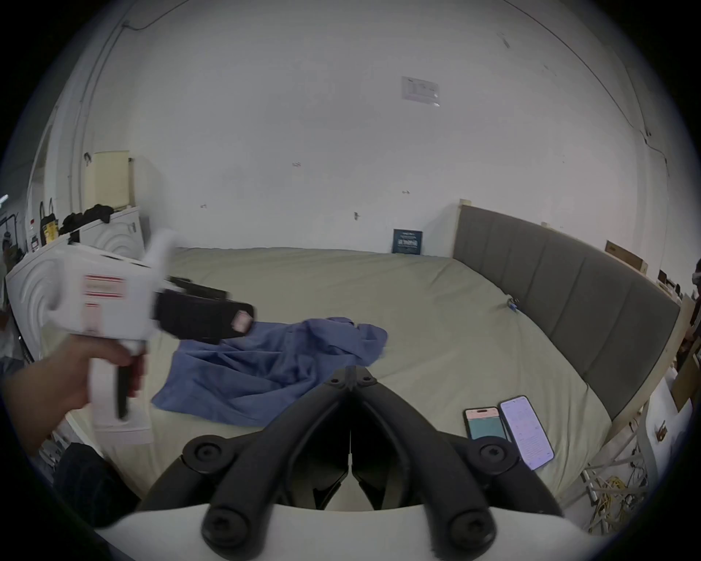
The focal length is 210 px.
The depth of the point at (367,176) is 102.8 cm.
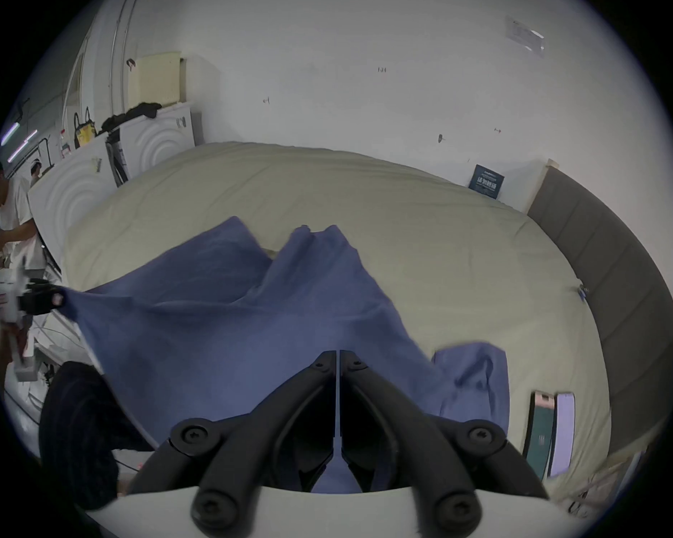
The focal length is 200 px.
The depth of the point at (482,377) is 20.9 cm.
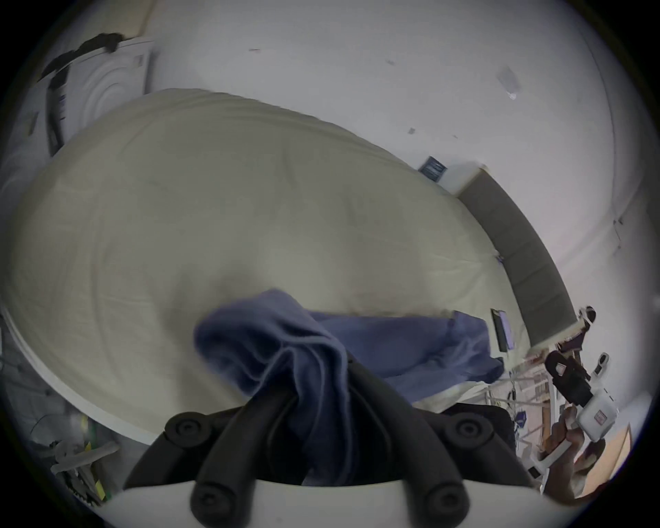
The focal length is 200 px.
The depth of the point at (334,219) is 40.0 cm.
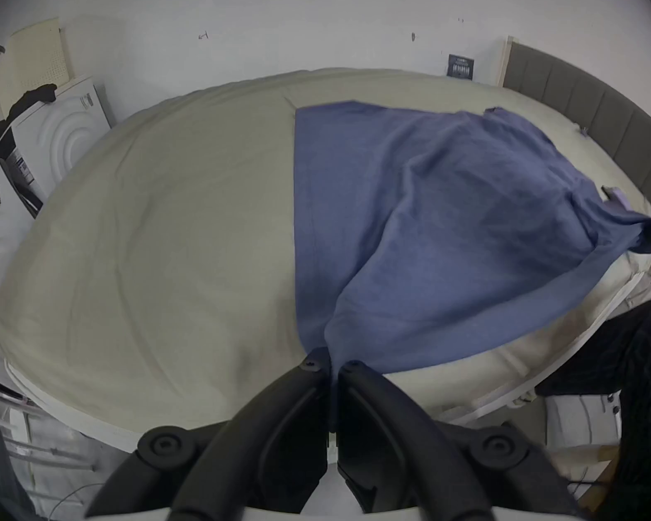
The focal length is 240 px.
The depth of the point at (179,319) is 18.3 cm.
